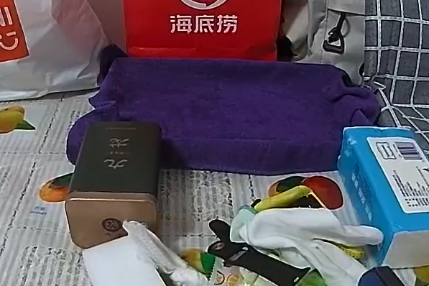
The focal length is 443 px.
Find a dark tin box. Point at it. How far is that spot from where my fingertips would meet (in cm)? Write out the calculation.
Where the fingertips would meet: pixel (172, 259), depth: about 13.1 cm
Dark tin box: pixel (114, 178), depth: about 38.3 cm
Forward = object depth - fingertip depth = 38.3 - 13.1 = 25.2 cm
Right of the fingertips: about -5.1 cm
Down from the fingertips: about -0.5 cm
Total distance = sqrt(forward^2 + right^2 + down^2) = sqrt(25.2^2 + (-5.1)^2 + (-0.5)^2) = 25.7 cm
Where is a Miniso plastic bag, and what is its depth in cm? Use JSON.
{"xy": [5, 4], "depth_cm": 49.4}
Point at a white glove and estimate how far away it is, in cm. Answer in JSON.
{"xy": [308, 234], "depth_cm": 32.8}
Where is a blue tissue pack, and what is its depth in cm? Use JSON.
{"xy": [403, 193], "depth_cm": 36.9}
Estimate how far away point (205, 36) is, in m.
0.621
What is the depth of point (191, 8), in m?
0.597
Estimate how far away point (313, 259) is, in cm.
31.5
